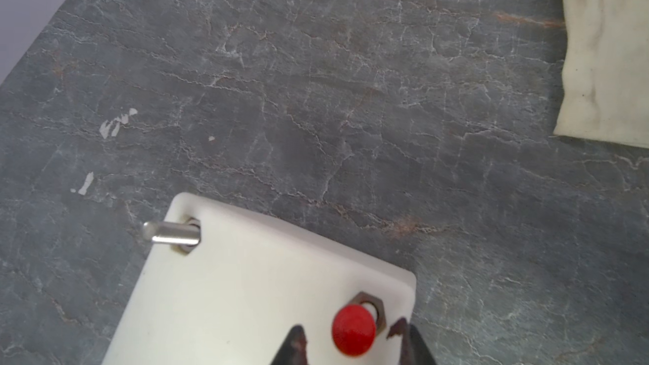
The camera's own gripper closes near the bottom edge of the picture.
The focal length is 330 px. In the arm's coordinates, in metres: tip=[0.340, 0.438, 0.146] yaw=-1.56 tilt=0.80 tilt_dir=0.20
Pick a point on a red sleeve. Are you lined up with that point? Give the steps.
Red sleeve: pixel (353, 335)
Going straight down, the gripper lands at: (352, 347)
Gap right in the image ≈ 0.000 m
Gap up in the image ≈ 0.003 m
Image right, in the arm's axes = (cos(yaw), sin(yaw)) = (cos(-1.56), sin(-1.56)) = (0.011, -1.000)
Image up, in the arm's axes = (-sin(yaw), cos(yaw)) = (1.000, 0.011)
Move = gap right · image right + gap up · image up = 0.000 · (0.011, -1.000) + 0.003 · (1.000, 0.011) = (0.003, 0.000) m
Target = tip + move = (0.340, 0.438) + (0.003, 0.000) = (0.343, 0.438) m
Distance to move = √(0.003² + 0.000²) = 0.003 m
Lined up (within 0.02 m)? 0.003 < 0.02, so yes
